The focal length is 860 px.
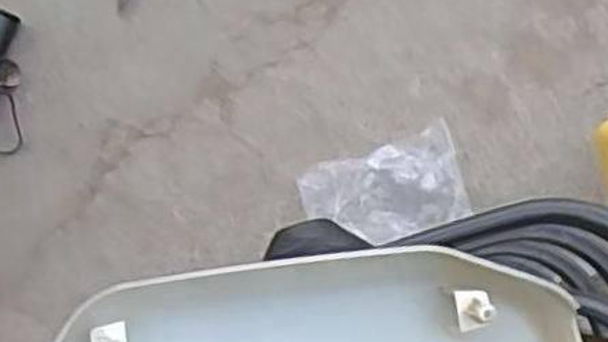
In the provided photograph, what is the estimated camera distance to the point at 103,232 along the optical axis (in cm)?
98.3

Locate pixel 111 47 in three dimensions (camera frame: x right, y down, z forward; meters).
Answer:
(-0.222, -0.142, 0.983)

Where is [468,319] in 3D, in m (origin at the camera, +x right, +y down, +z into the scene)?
(0.065, 0.060, 0.345)

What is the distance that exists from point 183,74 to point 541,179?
1.391 feet

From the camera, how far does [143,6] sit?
985 millimetres

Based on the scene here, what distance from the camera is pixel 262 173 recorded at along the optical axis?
0.988 meters

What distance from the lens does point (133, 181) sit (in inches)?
38.95

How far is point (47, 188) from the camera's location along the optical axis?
98.5 cm

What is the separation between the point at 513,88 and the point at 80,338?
2.444 feet

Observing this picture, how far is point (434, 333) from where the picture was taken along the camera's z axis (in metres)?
0.377

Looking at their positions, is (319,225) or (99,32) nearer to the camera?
(319,225)

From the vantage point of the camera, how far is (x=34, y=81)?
978 millimetres

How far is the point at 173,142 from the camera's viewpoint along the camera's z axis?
3.264 ft

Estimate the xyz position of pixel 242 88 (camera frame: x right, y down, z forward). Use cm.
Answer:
(-7.2, -9.4, 98.7)

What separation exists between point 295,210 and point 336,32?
0.682 ft

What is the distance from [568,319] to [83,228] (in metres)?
0.726

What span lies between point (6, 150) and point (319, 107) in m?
0.367

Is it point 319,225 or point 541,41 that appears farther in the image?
point 541,41

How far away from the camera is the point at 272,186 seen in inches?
38.85

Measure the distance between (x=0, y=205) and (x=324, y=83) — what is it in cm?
40.2
